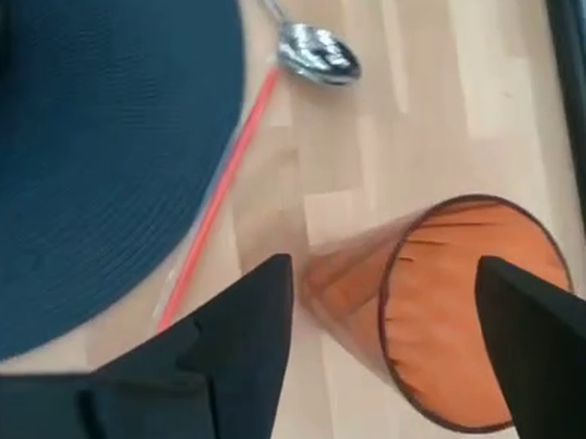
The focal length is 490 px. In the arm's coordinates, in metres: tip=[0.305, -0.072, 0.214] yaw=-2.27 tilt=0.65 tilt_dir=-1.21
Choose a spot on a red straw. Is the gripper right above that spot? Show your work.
Red straw: at (218, 188)
Where the gripper would land: (233, 290)
Offset right in the picture ≈ -0.013 m
Offset up in the picture ≈ 0.065 m
Picture right, in the arm's axes = (cos(yaw), sin(yaw)) = (cos(-2.27), sin(-2.27)) = (-0.644, -0.765)
Picture up, in the arm's axes = (-sin(yaw), cos(yaw)) = (0.765, -0.644)
Move = offset right × picture right + offset up × picture up = -0.013 × (-0.644, -0.765) + 0.065 × (0.765, -0.644) = (0.058, -0.032) m
Goal = tip + move = (0.305, -0.072) + (0.058, -0.032) = (0.363, -0.104) m
Distance to move = √(0.058² + (-0.032)²) = 0.066 m
Lined up (within 0.02 m)? 0.066 ≥ 0.02, so no
